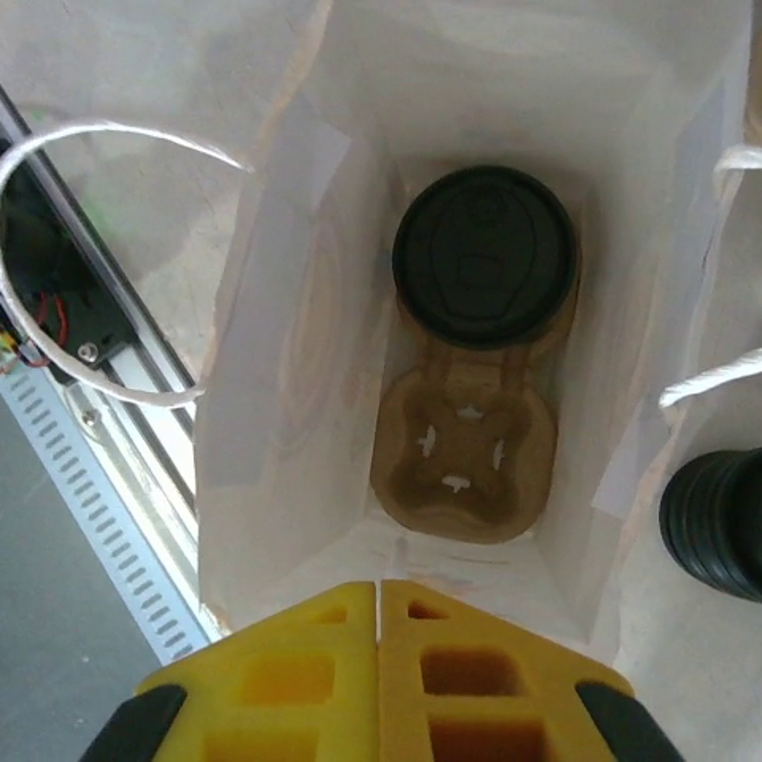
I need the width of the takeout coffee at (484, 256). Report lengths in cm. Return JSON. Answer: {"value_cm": 8.7}
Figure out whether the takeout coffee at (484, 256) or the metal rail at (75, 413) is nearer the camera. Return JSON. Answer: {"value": "takeout coffee"}
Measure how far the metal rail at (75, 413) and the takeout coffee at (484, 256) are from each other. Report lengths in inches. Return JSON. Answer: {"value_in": 13.5}
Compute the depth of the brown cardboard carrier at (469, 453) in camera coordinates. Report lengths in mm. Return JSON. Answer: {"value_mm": 427}
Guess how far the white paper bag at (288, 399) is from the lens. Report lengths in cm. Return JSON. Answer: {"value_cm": 24.2}
